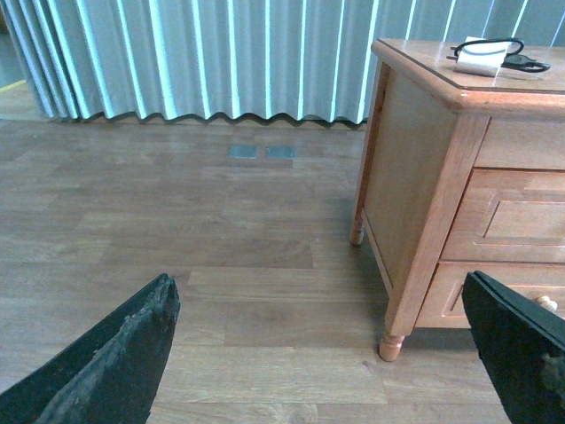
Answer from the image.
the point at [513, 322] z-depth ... 8.0 centimetres.
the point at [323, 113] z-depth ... 199.3 centimetres.
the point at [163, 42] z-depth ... 170.6 centimetres.
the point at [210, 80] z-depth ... 181.7 centimetres.
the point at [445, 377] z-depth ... 66.5 centimetres.
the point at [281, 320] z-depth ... 77.5 centimetres.
